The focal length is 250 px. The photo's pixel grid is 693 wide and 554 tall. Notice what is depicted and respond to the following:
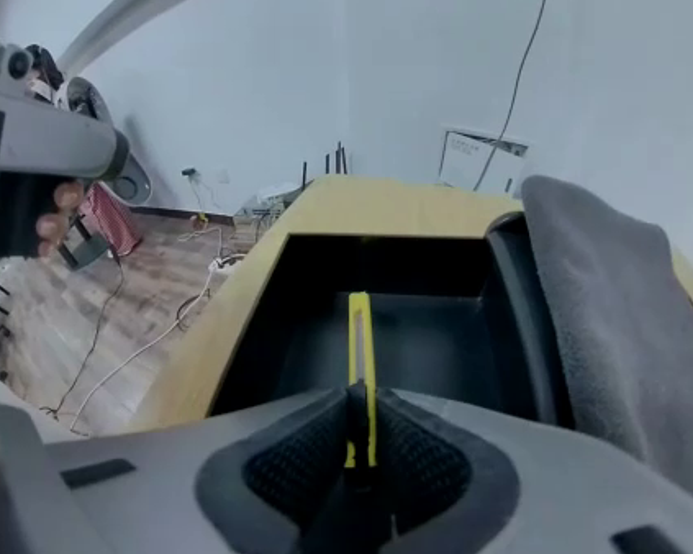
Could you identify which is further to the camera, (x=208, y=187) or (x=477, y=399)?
(x=208, y=187)

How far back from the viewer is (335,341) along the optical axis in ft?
0.54

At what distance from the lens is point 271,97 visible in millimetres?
881

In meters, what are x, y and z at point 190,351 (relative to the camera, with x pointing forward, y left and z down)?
(0.162, 0.114, 0.055)

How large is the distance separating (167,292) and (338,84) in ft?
4.30

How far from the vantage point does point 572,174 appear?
614mm

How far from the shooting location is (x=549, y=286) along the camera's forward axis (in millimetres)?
85

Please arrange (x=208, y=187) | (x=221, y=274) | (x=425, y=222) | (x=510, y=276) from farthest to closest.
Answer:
(x=208, y=187), (x=221, y=274), (x=425, y=222), (x=510, y=276)

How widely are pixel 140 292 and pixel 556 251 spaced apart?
5.663 feet

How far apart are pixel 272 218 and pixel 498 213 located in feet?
3.06

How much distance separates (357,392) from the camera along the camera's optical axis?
10.7 centimetres

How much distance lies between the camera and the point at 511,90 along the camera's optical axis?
547 mm

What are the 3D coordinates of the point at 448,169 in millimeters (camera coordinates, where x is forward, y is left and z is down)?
(799, -363, -386)

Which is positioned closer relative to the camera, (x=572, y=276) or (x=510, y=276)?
(x=572, y=276)

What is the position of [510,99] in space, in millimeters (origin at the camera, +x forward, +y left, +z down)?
(566, -502, -549)

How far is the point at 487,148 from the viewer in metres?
0.65

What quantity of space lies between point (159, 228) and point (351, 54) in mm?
1750

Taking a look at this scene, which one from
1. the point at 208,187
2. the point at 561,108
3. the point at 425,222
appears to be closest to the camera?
the point at 425,222

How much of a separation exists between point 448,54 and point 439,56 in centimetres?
2.5

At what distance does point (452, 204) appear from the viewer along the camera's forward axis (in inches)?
10.87

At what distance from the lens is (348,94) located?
2.573 ft

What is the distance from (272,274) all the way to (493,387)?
0.15 meters
